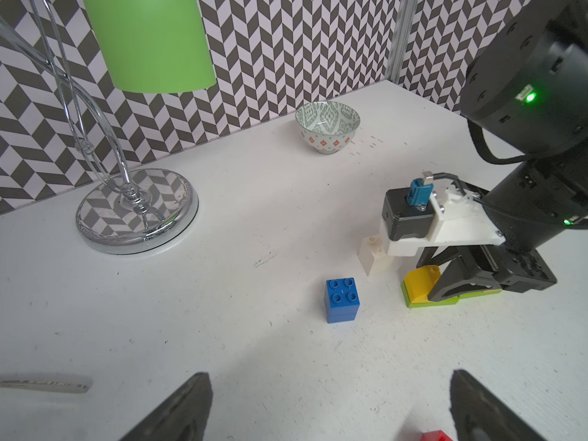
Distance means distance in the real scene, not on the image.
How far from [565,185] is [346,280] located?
187 millimetres

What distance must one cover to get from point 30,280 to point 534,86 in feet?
1.595

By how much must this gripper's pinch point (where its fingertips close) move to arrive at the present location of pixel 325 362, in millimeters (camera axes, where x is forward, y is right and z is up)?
(150, 24, -80)

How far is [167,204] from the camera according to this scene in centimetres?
34.8

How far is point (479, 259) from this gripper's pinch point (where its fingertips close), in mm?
183

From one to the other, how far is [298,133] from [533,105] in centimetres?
40.9

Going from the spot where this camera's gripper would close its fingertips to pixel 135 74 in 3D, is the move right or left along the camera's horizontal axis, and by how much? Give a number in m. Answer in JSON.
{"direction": "left", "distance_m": 0.129}

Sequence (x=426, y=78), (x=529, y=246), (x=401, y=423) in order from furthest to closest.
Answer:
1. (x=426, y=78)
2. (x=401, y=423)
3. (x=529, y=246)

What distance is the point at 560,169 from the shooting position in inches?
6.13

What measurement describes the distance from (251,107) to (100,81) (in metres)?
0.233

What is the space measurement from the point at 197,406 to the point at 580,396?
1.195 feet

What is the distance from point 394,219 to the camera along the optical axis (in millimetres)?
181

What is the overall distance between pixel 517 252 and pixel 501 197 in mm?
46

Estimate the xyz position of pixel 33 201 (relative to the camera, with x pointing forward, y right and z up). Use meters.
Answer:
(0.392, -0.371, 0.024)

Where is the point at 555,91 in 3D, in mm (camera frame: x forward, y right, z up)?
(127, 143, 67)

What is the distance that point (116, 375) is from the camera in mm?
240

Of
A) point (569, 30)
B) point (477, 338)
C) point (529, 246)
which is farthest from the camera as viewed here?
point (477, 338)

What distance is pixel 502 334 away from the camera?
0.255 m

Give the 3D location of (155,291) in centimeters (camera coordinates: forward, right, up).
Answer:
(29.5, -15.7, -7.8)

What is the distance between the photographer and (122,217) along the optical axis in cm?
33.6

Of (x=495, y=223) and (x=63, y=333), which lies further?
(x=63, y=333)

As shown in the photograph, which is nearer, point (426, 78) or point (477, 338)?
point (477, 338)

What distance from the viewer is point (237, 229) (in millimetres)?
352

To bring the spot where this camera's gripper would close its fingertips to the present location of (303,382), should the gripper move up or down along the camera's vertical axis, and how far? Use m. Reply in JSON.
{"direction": "down", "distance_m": 0.091}

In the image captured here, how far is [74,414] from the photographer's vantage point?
221 millimetres

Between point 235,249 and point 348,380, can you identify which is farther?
point 235,249

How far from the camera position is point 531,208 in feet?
0.567
